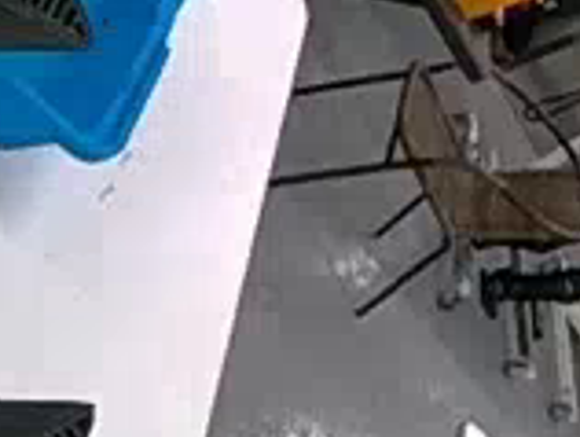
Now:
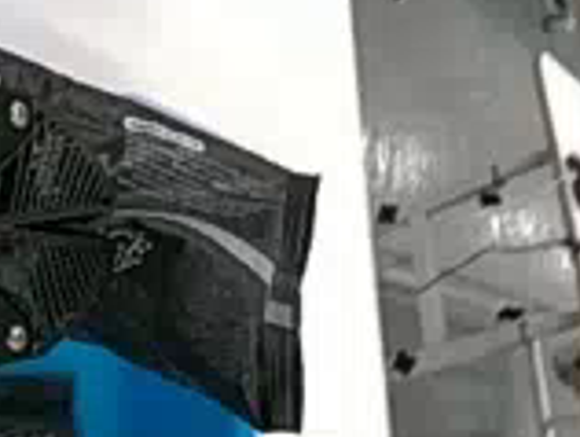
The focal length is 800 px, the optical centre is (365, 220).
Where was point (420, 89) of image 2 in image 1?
[361, 412]
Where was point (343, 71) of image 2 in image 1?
[190, 435]
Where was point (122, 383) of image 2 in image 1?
out of view
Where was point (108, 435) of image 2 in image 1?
out of view
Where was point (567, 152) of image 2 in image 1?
out of view
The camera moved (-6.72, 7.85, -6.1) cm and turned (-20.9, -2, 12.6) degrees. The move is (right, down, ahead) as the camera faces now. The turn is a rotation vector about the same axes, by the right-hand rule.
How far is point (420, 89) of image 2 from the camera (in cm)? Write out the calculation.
Same point in image 1: (361, 412)
Lens distortion: small
With the camera's turn undone = (361, 412) rotated by (20.9, 2, -12.6) degrees = (398, 112)
Shift in y = 112 - 89 = 23 px
Pixels from centre = 112 - 220 = -108 px
Depth = (focal length * move down - pixels from centre * move ahead) / shift = (800 * 7.85 - (-108) * (-6.1)) / 23 = (6280 - 658.8) / 23 = 5621.2 / 23 = 244.4 cm
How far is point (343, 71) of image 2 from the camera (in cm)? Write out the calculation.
Same point in image 1: (190, 435)
Lens distortion: small
With the camera's turn undone = (190, 435) rotated by (20.9, 2, -12.6) degrees = (242, 168)
Shift in x = 242 - 343 = -101 px
Pixels from centre = 242 - 365 = -123 px
Depth = (focal length * move right - pixels from centre * move ahead) / shift = (800 * (-6.72) - (-123) * (-6.1)) / (-101) = (-5376 - 750.3) / (-101) = -6126.3 / (-101) = 60.7 cm
